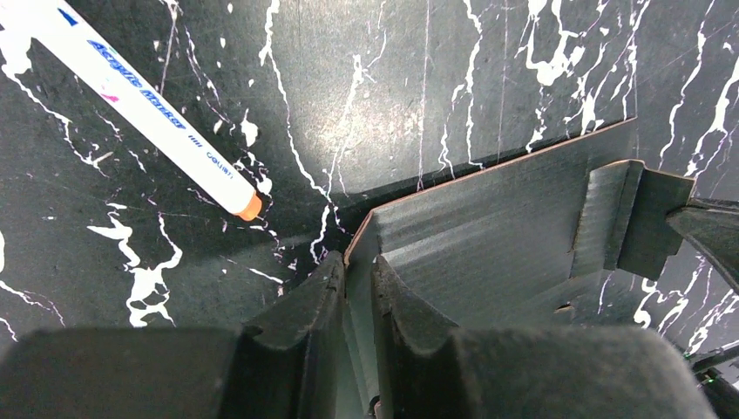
in the frame, does the white marker at pixel <50, 19> sit left or right of the orange cap at pixel <250, 213>?
left
Which direction on screen, down or up, brings the white marker at pixel <50, 19> to the orange cap at pixel <250, 213>?
down
